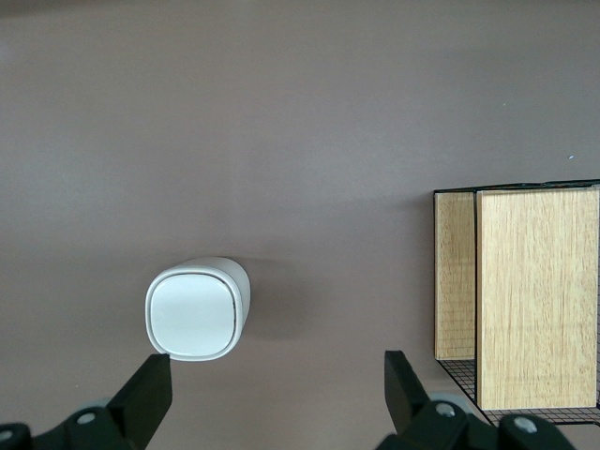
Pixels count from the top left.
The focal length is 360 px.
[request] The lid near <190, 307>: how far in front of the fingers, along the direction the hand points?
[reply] Approx. 331 millimetres.
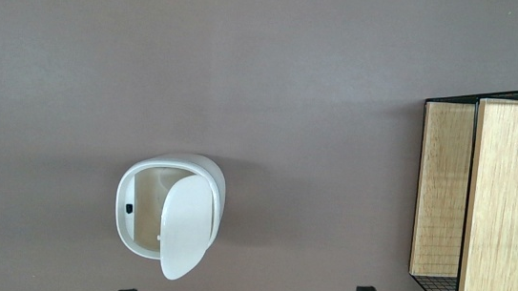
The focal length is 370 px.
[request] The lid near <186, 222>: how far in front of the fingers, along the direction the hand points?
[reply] Approx. 295 millimetres.
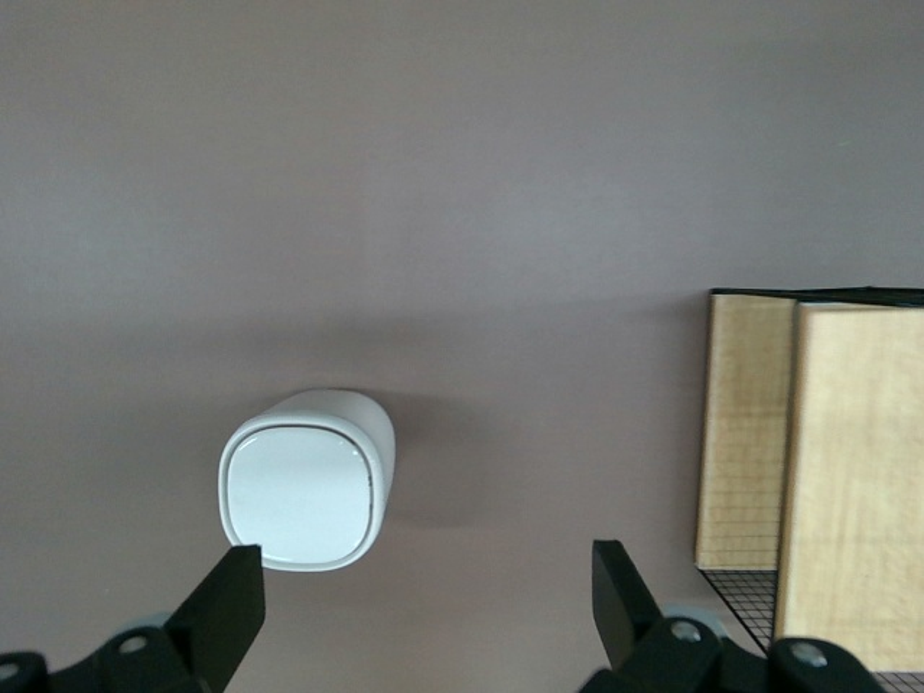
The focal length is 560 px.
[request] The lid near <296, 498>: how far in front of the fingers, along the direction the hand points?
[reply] Approx. 284 millimetres.
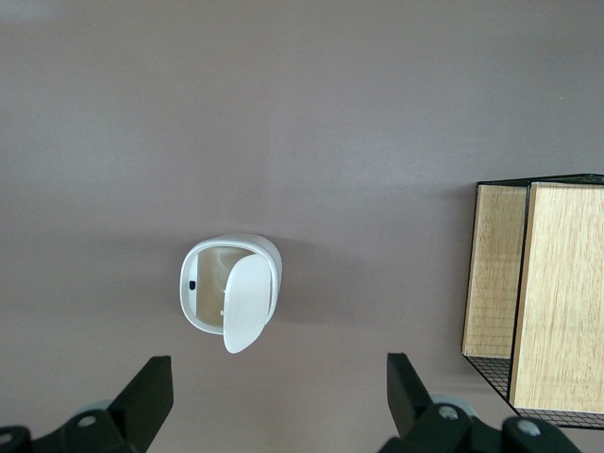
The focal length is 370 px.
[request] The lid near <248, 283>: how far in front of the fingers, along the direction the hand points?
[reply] Approx. 320 millimetres.
